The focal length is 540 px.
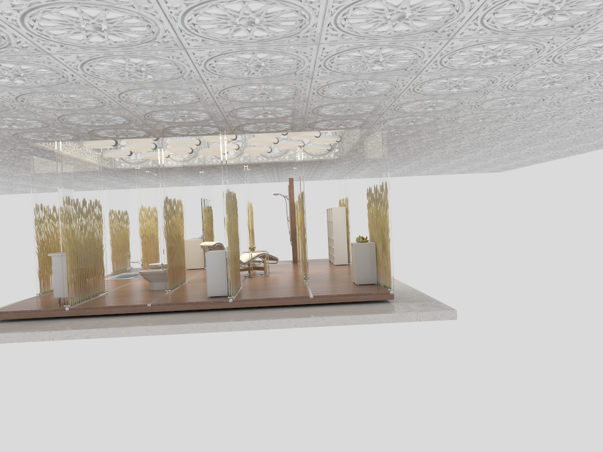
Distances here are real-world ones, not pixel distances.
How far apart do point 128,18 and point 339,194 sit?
1124 centimetres

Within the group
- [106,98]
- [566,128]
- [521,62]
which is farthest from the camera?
[566,128]

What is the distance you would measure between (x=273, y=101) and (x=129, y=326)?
11.9ft

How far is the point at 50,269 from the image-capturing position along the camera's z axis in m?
10.5

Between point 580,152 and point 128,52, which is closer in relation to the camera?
point 128,52

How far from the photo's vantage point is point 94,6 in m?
3.93

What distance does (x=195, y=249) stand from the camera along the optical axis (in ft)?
47.7

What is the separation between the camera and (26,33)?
4398 millimetres

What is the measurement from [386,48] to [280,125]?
13.3 feet

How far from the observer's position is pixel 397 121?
927 centimetres

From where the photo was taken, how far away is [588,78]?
6.83 m

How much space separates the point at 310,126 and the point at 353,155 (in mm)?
4685

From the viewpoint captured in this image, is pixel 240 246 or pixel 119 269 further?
pixel 119 269

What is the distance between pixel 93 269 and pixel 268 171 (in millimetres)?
8539

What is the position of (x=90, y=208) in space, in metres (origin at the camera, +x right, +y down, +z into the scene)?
(-3.65, -0.30, 9.35)

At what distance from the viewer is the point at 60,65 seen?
5272mm

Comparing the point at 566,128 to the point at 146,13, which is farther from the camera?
the point at 566,128

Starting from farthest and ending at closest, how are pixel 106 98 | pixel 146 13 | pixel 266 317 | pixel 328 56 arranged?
pixel 266 317
pixel 106 98
pixel 328 56
pixel 146 13

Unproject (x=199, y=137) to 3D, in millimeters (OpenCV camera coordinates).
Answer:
(-2772, -2408, 14632)

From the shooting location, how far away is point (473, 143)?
41.4ft

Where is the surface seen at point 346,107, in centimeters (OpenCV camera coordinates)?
(66, -173, 794)

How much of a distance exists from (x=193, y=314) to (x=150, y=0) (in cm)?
522

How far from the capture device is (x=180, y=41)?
15.7ft
